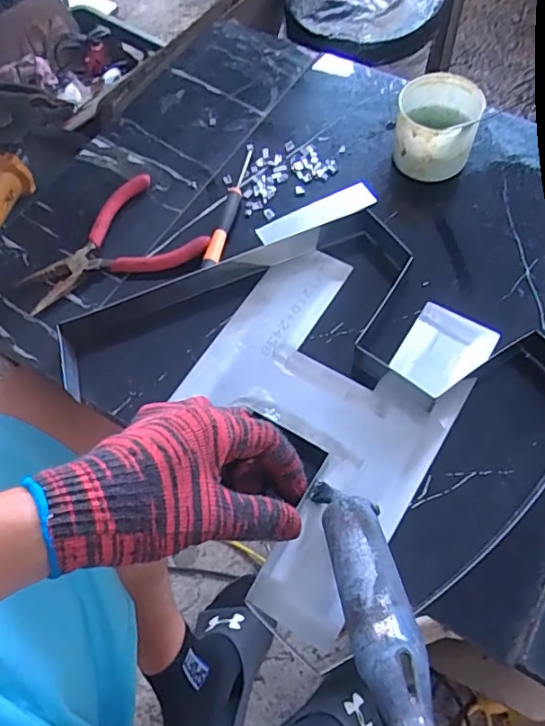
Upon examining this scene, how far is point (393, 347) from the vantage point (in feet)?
1.312

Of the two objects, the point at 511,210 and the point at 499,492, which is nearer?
the point at 499,492

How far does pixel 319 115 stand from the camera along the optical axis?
0.520 meters

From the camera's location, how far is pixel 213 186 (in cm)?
48.5

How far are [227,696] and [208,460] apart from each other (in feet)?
1.847

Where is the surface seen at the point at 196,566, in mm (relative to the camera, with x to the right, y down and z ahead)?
(-127, 340, 895)

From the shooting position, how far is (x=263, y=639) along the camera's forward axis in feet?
2.579

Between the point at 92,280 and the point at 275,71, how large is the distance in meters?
0.287

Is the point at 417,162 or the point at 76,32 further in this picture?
the point at 76,32

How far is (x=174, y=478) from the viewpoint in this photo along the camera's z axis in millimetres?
277

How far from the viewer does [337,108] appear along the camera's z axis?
523mm

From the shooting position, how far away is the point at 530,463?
1.152 ft

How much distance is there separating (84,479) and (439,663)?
0.644 metres

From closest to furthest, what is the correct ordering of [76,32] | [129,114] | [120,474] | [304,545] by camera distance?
[120,474] → [304,545] → [129,114] → [76,32]

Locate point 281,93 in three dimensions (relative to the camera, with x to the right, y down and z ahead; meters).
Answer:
(0.008, -0.260, 0.541)

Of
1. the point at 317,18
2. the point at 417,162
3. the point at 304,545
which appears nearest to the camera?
the point at 304,545

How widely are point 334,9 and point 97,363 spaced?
0.977m

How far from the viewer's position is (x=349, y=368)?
39.4cm

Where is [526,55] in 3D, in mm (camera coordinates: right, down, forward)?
(656, -791, 1437)

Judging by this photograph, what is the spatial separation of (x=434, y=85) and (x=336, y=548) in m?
0.383

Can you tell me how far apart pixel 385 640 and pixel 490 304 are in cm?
27.0

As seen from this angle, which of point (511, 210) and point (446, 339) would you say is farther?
point (511, 210)

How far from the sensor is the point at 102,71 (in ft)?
4.241
